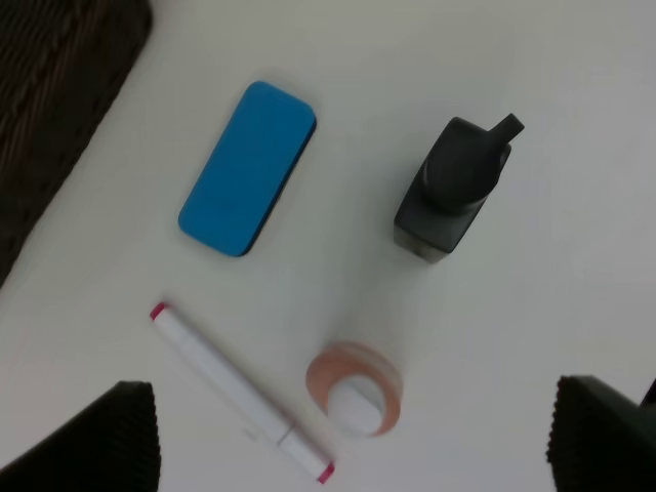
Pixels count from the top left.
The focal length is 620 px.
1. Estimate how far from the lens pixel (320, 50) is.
~40.8 centimeters
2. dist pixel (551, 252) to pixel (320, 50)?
~19.8 centimeters
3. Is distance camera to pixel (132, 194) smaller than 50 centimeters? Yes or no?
Yes
